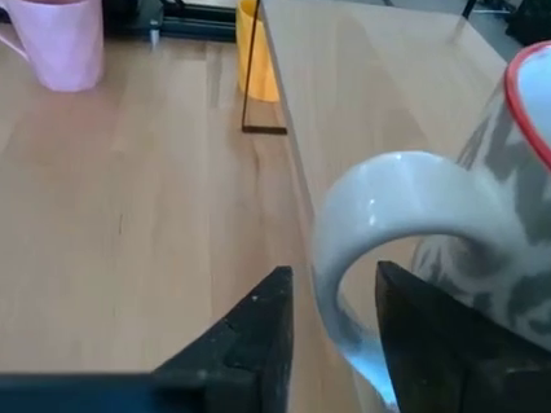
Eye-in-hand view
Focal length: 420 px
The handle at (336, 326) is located 12 millimeters from the end effector's fingertips.
